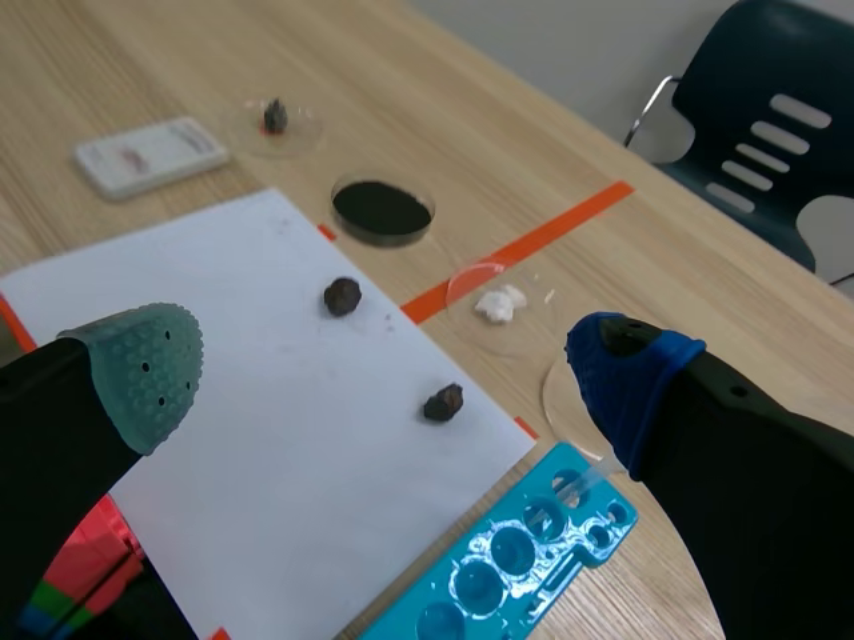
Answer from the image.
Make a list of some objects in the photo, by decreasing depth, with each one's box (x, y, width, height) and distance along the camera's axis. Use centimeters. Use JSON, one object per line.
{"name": "dark plastic chair", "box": [624, 0, 230, 272], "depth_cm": 97.2}
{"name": "clear petri dish", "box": [224, 99, 99, 58], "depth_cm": 48.4}
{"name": "dark brown rock", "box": [263, 99, 25, 34], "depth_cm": 47.6}
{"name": "petri dish with black powder", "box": [331, 172, 104, 75], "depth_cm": 44.4}
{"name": "clear petri dish", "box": [446, 263, 112, 96], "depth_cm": 40.0}
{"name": "white mineral chunk", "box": [475, 291, 39, 33], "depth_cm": 39.2}
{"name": "dark brown rock", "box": [323, 277, 39, 40], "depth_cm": 36.3}
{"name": "clear petri dish", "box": [542, 349, 70, 112], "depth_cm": 36.2}
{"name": "dark brown rock", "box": [423, 384, 40, 39], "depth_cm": 32.5}
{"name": "white paper sheet", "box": [0, 191, 532, 449], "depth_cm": 31.2}

